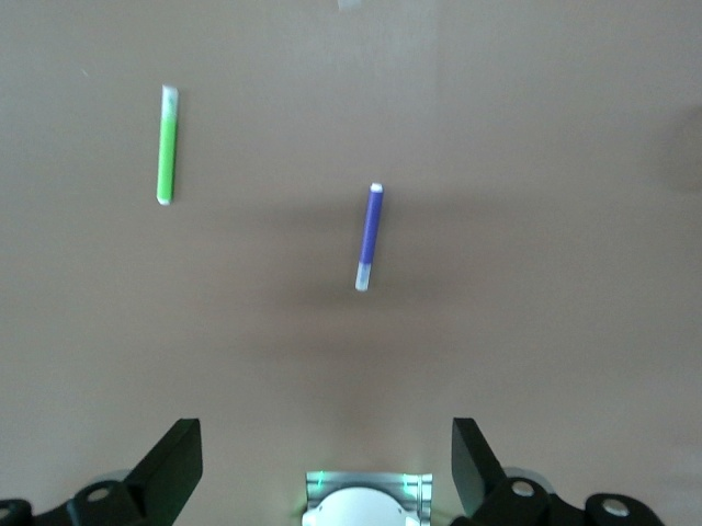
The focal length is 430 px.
**Question:** Suppose the purple pen near (376, 189) gets towed away from the green pen near (169, 104). Which side of the purple pen near (376, 189) is at the back, left or right?
**Answer:** left

**Question:** If I stand where the camera is, which way do I move my hand to go from the purple pen near (376, 189) to the green pen near (169, 104), left or right?
**Answer:** left

